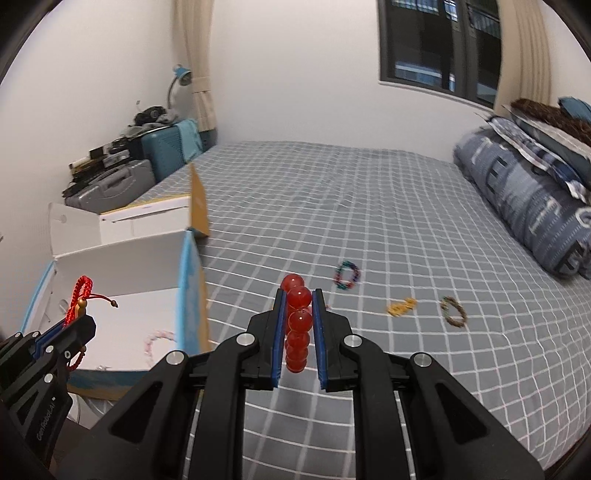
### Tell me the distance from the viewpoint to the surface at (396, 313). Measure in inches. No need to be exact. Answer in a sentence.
The surface at (396, 313) is at a depth of 13 inches.

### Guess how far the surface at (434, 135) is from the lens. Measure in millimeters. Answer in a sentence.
The camera is separated from the surface at (434, 135) by 981 millimeters.

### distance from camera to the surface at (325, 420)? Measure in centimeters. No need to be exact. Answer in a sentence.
The range from the camera to the surface at (325, 420) is 21 centimeters.

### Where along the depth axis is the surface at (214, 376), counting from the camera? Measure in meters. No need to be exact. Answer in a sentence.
The z-distance from the camera to the surface at (214, 376) is 0.05 meters.

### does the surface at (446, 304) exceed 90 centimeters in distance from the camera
no

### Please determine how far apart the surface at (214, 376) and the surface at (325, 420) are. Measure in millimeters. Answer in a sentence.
The actual distance between the surface at (214, 376) and the surface at (325, 420) is close to 238 millimeters.

